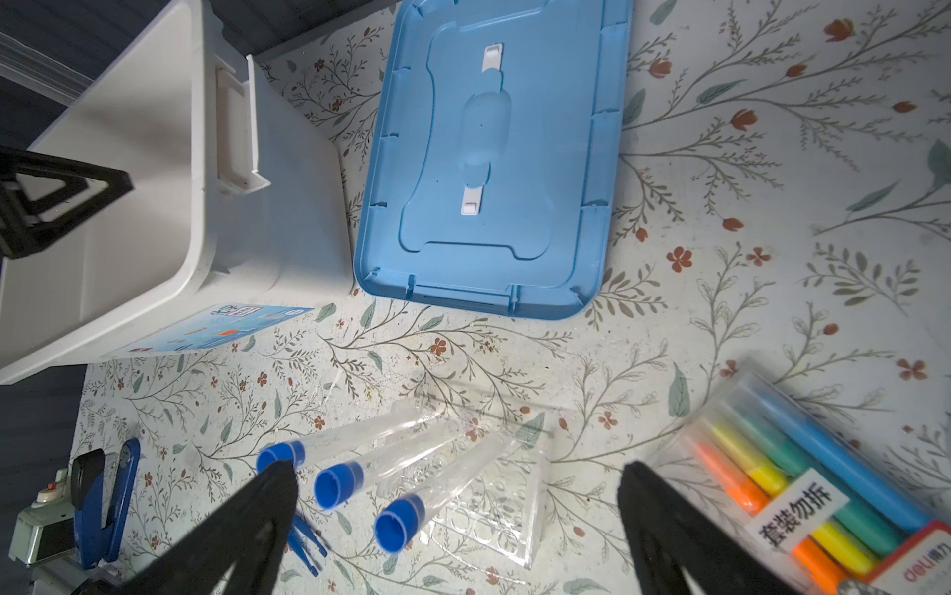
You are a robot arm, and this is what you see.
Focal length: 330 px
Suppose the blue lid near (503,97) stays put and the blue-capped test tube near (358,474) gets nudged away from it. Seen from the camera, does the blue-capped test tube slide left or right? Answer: Left.
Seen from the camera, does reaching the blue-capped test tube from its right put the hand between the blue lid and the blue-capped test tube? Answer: Yes.
